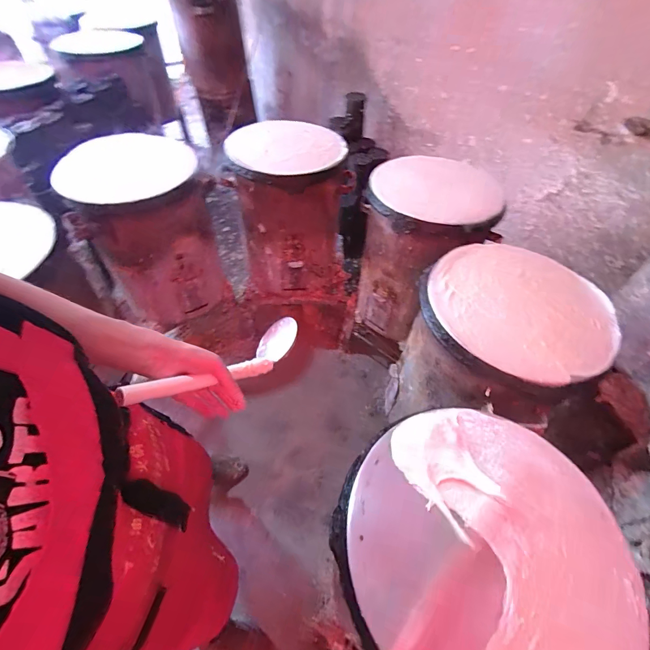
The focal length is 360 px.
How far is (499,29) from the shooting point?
47.72 inches

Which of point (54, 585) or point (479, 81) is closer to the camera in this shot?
point (54, 585)

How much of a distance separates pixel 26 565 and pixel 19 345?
0.422 feet

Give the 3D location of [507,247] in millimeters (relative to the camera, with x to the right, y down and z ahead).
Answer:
(441, -189, 871)

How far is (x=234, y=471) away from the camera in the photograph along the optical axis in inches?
49.58

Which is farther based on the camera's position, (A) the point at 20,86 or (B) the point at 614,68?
(A) the point at 20,86

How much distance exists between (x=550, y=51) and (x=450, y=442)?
1.35m

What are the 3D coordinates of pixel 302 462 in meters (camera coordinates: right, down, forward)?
(-0.085, 0.519, 1.357)

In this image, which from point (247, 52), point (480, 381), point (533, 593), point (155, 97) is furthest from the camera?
point (247, 52)

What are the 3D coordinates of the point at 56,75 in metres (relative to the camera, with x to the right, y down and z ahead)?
(-1.193, -1.110, 1.595)

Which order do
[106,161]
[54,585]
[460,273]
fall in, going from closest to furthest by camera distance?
1. [54,585]
2. [460,273]
3. [106,161]

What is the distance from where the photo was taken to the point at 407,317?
3.881ft

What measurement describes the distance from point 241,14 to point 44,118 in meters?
1.37

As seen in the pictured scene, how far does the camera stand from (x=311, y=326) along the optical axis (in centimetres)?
170.6

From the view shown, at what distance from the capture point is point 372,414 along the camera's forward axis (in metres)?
1.47

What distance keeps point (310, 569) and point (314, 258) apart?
1.02 meters

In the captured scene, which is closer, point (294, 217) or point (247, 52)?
point (294, 217)

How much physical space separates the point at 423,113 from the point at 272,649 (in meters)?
2.02

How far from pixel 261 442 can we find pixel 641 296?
129.1cm

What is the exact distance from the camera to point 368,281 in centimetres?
121.3

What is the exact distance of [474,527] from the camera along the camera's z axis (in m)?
0.48

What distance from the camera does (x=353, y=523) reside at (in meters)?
0.49

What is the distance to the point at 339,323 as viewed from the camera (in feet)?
5.30
